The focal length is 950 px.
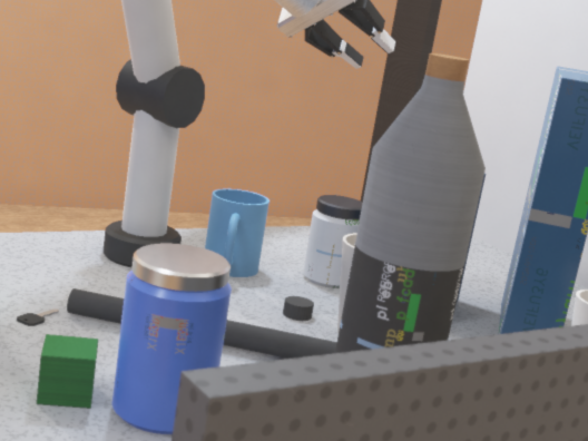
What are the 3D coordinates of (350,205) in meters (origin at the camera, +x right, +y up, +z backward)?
(0.066, 0.018, -1.117)

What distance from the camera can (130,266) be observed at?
1.085 m

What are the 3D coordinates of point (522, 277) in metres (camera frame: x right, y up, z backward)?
(0.236, -0.059, -0.980)

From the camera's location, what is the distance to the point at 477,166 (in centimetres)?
71.3

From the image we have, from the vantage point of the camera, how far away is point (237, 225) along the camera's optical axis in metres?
1.073

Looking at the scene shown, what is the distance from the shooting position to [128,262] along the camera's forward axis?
1.082 metres

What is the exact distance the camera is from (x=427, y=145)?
701mm

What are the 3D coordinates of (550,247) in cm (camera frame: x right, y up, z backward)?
(26.0, -2.8, -96.7)

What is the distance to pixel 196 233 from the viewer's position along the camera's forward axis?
126.3 cm

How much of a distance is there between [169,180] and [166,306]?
0.417m

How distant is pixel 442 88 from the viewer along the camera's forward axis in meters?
0.709

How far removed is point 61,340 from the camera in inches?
29.91

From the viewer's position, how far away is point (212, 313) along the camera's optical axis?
0.707 metres
